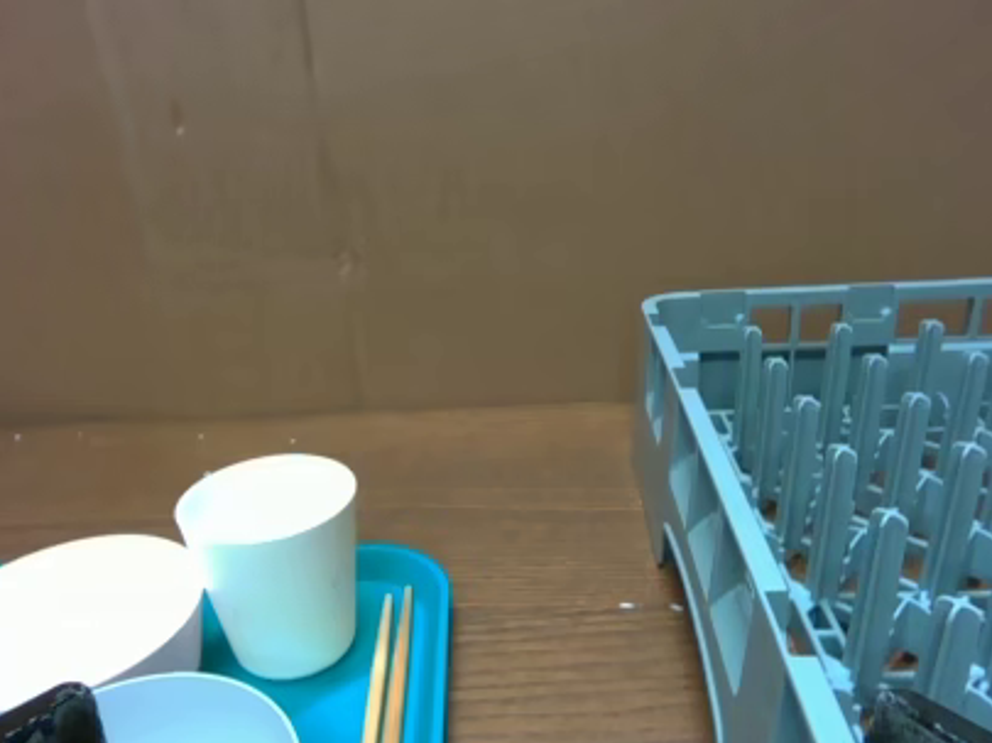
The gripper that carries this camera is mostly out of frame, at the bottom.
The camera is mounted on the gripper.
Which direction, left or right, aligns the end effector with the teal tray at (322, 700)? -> Left.
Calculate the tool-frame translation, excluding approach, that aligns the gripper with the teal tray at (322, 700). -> Left by 7 centimetres, down by 18 centimetres.
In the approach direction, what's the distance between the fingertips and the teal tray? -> Approximately 20 centimetres.
